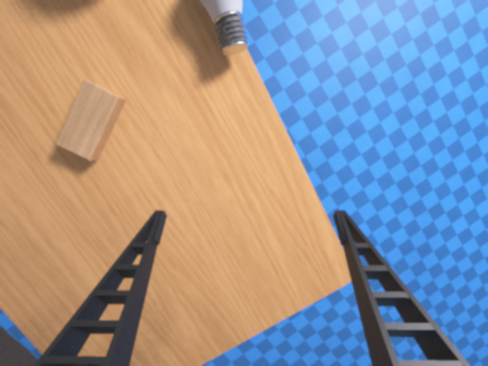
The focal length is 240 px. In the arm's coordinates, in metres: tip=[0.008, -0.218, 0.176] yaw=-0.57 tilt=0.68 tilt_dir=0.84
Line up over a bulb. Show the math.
Bulb: pixel (228, 24)
Spot straight below the gripper: (232, 174)
Gap right in the image ≈ -0.003 m
Gap up in the image ≈ 0.132 m
Image right, in the arm's axes = (cos(yaw), sin(yaw)) = (cos(-0.57), sin(-0.57)) = (0.842, -0.540)
Image up, in the arm's axes = (-sin(yaw), cos(yaw)) = (0.540, 0.842)
Move = gap right · image right + gap up · image up = -0.003 · (0.842, -0.540) + 0.132 · (0.540, 0.842) = (0.069, 0.113) m
Target = tip + move = (0.008, -0.218) + (0.069, 0.113) = (0.077, -0.105) m
Distance to move = √(0.069² + 0.113²) = 0.132 m
Lined up to begin with (within 0.02 m)? 0.132 ≥ 0.02, so no
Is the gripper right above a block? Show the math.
Block: pixel (91, 121)
Spot straight below the gripper: (232, 174)
Gap right in the image ≈ -0.129 m
Gap up in the image ≈ 0.054 m
Image right, in the arm's axes = (cos(yaw), sin(yaw)) = (cos(-0.57), sin(-0.57)) = (0.842, -0.540)
Image up, in the arm's axes = (-sin(yaw), cos(yaw)) = (0.540, 0.842)
Move = gap right · image right + gap up · image up = -0.129 · (0.842, -0.540) + 0.054 · (0.540, 0.842) = (-0.079, 0.115) m
Target = tip + move = (0.008, -0.218) + (-0.079, 0.115) = (-0.071, -0.103) m
Distance to move = √((-0.079)² + 0.115²) = 0.140 m
Lined up (within 0.02 m)? 0.140 ≥ 0.02, so no
